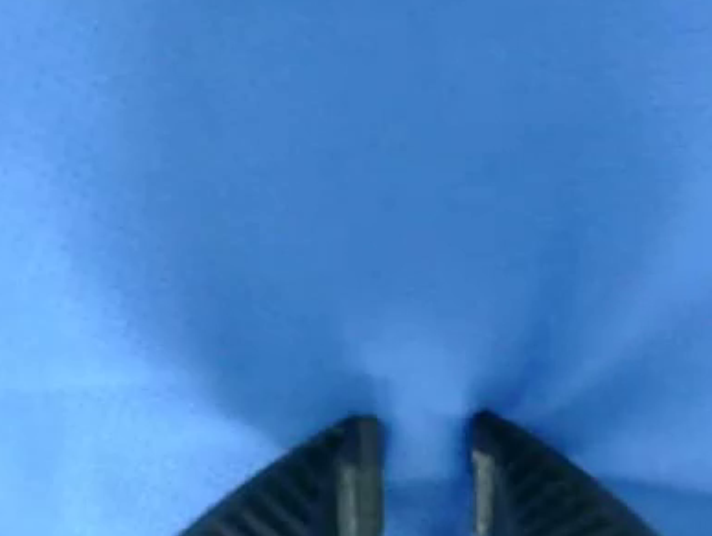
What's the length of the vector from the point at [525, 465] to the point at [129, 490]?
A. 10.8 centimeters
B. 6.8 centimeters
B
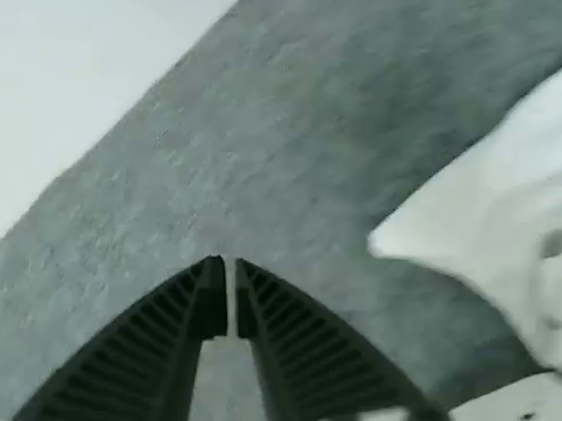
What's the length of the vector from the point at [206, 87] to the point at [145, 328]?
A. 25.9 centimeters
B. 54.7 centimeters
A
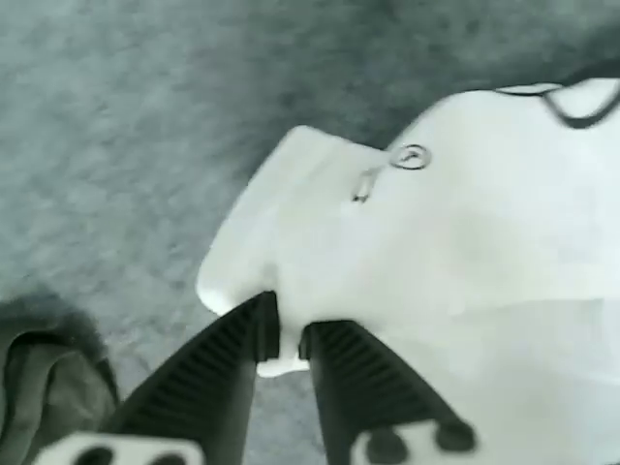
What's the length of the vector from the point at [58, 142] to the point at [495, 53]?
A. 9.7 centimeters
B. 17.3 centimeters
B
